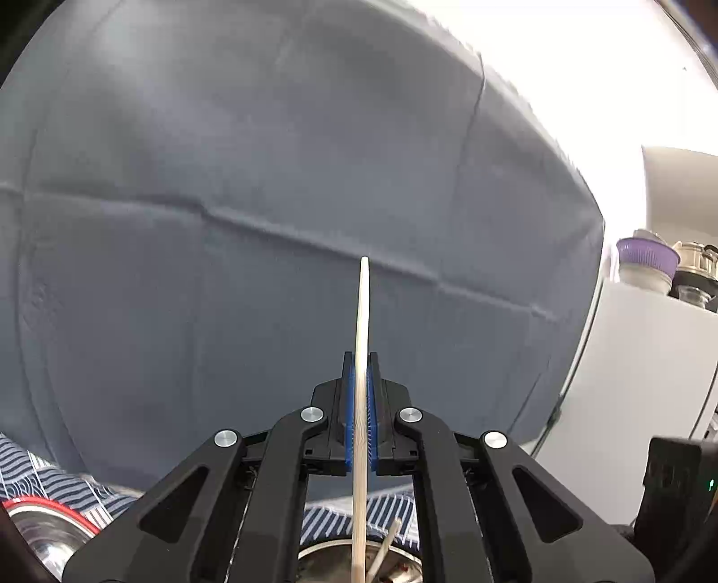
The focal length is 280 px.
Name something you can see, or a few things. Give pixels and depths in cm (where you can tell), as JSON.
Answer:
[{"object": "grey fabric backdrop", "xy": [269, 202], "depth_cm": 18.6}, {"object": "purple-lidded container", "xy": [646, 262]}, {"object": "pale wooden chopstick", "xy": [362, 323]}, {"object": "red-rimmed metal bowl", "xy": [40, 533]}]

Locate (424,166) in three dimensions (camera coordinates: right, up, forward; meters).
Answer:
(0.063, 0.117, 0.234)

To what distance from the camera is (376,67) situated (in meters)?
0.192

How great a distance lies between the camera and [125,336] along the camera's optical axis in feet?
0.522

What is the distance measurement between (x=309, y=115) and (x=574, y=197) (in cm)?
49.0

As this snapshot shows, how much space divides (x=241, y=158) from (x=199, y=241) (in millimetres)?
66

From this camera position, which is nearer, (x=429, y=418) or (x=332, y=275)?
(x=429, y=418)

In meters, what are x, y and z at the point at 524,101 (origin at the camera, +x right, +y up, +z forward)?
(0.249, 0.285, 0.281)

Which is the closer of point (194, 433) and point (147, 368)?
point (147, 368)

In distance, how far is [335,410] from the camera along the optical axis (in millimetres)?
81

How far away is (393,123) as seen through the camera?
212 mm

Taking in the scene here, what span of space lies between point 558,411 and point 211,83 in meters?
0.959

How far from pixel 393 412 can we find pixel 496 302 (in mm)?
291

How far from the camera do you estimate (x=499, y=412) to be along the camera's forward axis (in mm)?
409

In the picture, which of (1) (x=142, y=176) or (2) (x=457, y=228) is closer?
(1) (x=142, y=176)

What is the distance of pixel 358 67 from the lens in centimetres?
18.5

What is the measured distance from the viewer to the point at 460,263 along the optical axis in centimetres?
27.6

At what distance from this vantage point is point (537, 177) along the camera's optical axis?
1.035 feet
